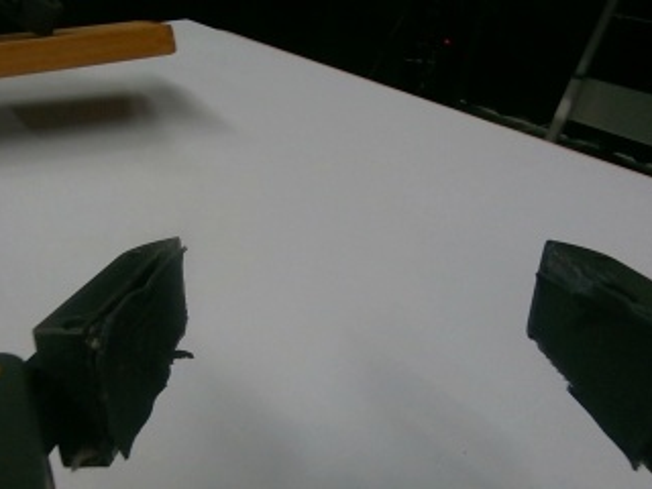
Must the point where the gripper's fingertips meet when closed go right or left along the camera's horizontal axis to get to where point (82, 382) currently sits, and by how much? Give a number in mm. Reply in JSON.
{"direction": "left", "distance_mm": 40}

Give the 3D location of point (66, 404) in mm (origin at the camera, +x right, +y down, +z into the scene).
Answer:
(-37, 23, 62)

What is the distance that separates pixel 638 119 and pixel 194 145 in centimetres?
169.9

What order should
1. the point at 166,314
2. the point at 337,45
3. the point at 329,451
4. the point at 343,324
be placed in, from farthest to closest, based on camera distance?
the point at 337,45, the point at 343,324, the point at 329,451, the point at 166,314

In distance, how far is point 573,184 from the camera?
373 mm

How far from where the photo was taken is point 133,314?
69 mm

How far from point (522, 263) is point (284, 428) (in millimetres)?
184

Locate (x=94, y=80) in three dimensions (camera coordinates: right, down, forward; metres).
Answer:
(-0.239, -0.169, 0.447)

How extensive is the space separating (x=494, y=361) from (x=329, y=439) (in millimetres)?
92

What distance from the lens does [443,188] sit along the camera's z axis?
344mm

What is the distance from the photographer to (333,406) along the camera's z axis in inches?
7.44

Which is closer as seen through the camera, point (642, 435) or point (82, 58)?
point (642, 435)

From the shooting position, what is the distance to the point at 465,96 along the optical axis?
1805mm

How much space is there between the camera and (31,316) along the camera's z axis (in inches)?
8.17

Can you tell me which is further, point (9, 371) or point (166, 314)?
point (166, 314)

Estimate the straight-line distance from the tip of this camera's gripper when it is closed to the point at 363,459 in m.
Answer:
0.10

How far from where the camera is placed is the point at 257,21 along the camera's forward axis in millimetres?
1713

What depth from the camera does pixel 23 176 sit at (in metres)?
0.30

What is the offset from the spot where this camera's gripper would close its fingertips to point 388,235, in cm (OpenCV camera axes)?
(3.5, -1.2, 17.7)

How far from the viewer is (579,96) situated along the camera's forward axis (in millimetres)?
1578

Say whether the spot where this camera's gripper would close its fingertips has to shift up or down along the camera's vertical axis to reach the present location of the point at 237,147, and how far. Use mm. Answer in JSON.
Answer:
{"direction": "up", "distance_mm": 86}

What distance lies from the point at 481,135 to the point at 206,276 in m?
0.32

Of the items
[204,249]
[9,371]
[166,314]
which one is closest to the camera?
[9,371]

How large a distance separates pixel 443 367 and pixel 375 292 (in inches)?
2.17

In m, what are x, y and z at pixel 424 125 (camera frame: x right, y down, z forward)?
(0.097, -0.118, 0.440)

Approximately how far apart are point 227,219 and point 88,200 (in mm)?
93
